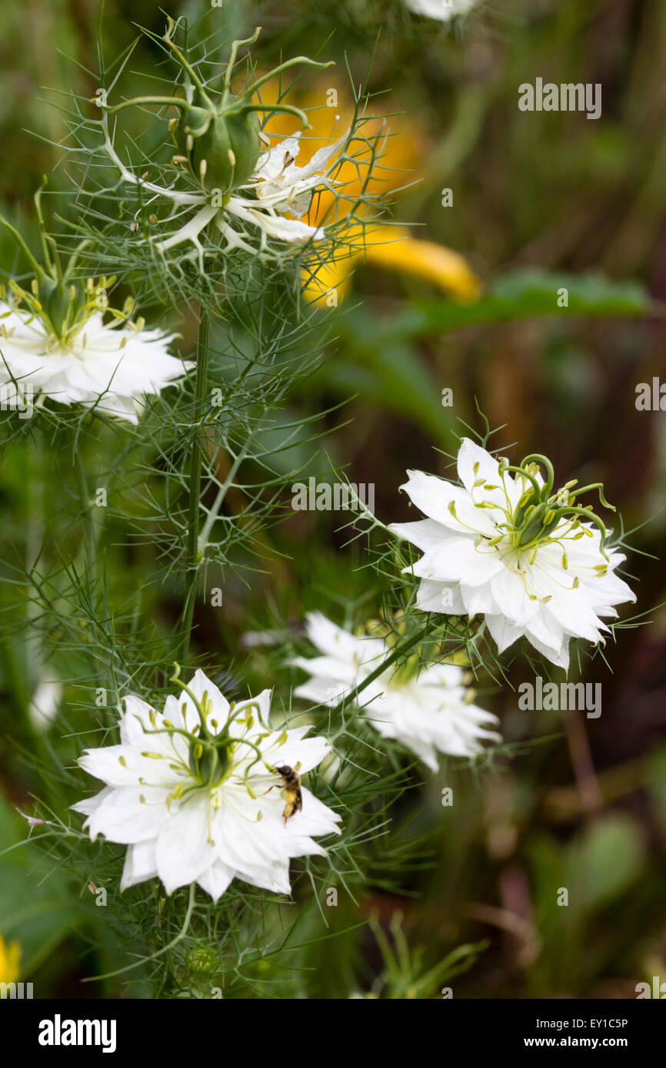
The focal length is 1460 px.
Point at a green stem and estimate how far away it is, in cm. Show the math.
Position in the image: (194, 486)
Edges: (182, 662), (204, 313)
Apparent size = sqrt((204 - 182)^2 + (662 - 313)^2) = 350 px
Actual size: about 5.7 cm
Depth = focal length * actual size / apparent size = 1460 * 5.7 / 350 = 23.8 cm
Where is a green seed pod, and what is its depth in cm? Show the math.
Position in the image: (218, 122)
Edges: (171, 19), (227, 192)
Apparent size = sqrt((227 - 171)^2 + (192 - 19)^2) = 182 px
Actual size: about 2.7 cm
Depth = focal length * actual size / apparent size = 1460 * 2.7 / 182 = 21.7 cm
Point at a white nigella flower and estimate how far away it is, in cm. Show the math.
Position in the image: (206, 793)
Edges: (82, 767), (339, 818)
Apparent size = sqrt((339 - 82)^2 + (818 - 767)^2) = 262 px
Actual size: about 3.9 cm
Depth = focal length * actual size / apparent size = 1460 * 3.9 / 262 = 21.7 cm
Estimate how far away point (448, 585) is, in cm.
22.3
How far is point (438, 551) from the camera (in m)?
0.223
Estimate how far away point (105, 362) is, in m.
0.244
